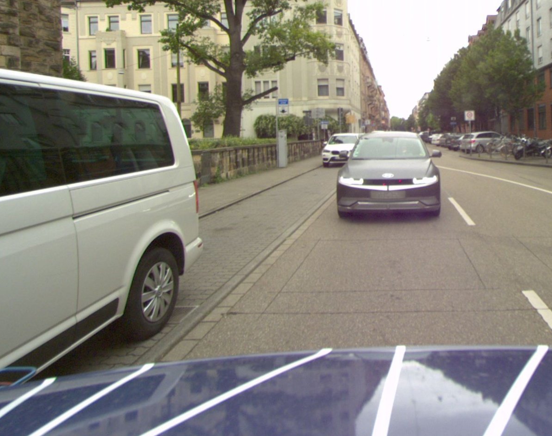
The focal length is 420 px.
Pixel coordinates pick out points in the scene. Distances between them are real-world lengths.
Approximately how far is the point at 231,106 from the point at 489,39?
29.7 metres

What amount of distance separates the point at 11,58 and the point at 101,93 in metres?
40.9

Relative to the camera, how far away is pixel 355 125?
173 ft

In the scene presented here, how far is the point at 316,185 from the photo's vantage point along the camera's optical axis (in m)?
13.8

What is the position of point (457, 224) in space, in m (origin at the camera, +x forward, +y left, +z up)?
(7.22, -3.25, -0.21)

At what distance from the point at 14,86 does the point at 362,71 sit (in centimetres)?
5876

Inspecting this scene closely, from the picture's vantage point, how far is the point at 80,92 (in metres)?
18.6

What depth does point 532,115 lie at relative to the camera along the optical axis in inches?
1498

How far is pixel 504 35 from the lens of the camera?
30.7m

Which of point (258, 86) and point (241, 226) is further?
point (258, 86)

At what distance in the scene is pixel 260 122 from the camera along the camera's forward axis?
4353 cm

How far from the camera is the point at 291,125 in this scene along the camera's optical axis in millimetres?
42119

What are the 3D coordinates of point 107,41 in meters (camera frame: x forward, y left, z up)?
(46.39, 16.32, 17.84)

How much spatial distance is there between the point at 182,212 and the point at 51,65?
11.2m

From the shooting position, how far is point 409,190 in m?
6.98

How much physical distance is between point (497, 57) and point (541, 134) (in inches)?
419

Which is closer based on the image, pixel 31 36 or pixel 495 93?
pixel 31 36

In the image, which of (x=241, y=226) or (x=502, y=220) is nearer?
(x=502, y=220)

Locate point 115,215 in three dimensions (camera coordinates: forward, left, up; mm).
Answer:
(3383, 1030, 48)

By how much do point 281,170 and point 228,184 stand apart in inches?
180

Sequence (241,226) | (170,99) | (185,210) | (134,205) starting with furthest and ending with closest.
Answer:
(170,99), (241,226), (185,210), (134,205)

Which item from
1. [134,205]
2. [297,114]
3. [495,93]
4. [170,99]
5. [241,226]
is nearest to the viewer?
[134,205]

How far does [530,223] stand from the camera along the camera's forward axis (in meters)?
6.81
